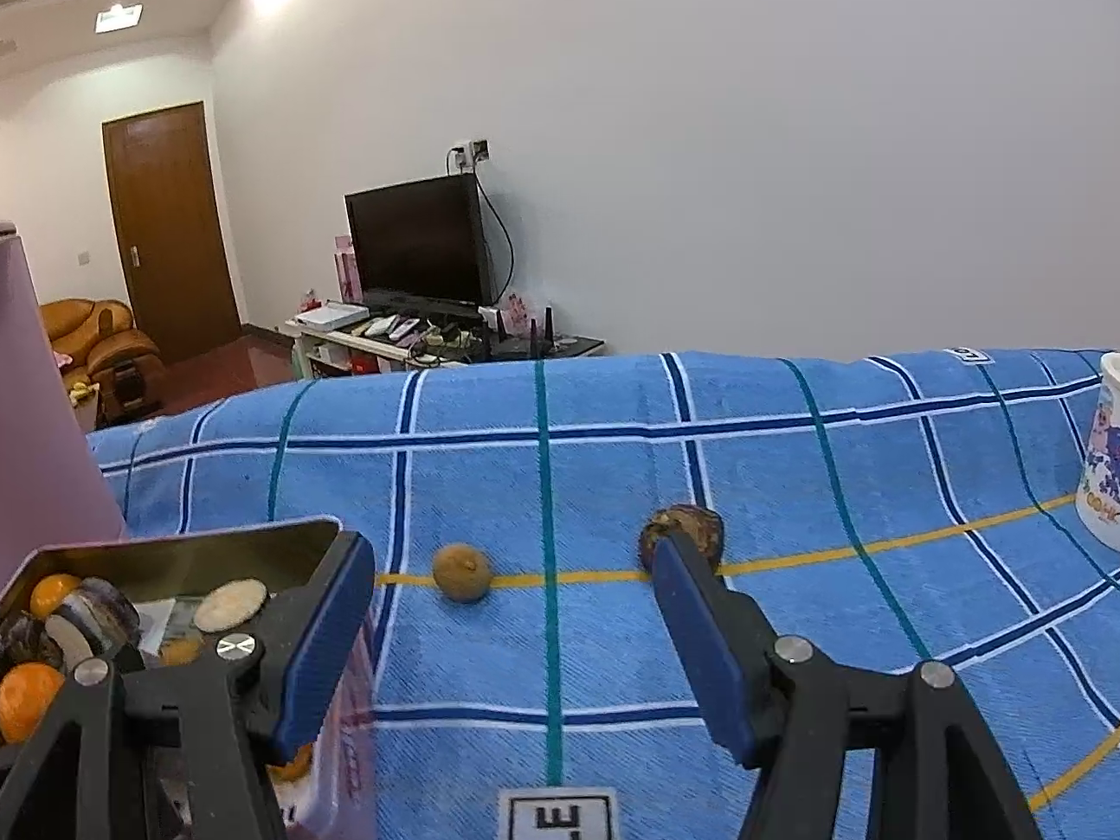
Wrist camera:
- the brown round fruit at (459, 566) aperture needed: 3 centimeters
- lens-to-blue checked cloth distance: 24 centimeters
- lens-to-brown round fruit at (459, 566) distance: 23 centimeters
